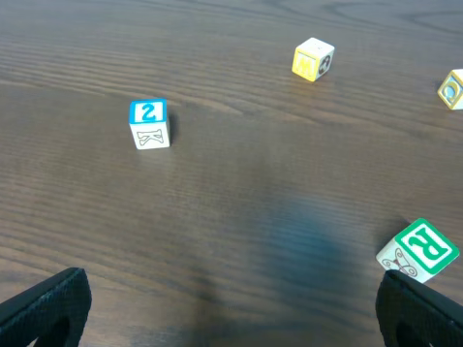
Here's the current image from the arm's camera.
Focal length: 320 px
(1) For alignment with the block at (418, 252), what lateral step should the arm take?
Solution: Right by 11.5 centimetres.
(2) gripper pushed 10 centimetres where it points... still short of the block at (418, 252)? (yes/no)
Solution: No.
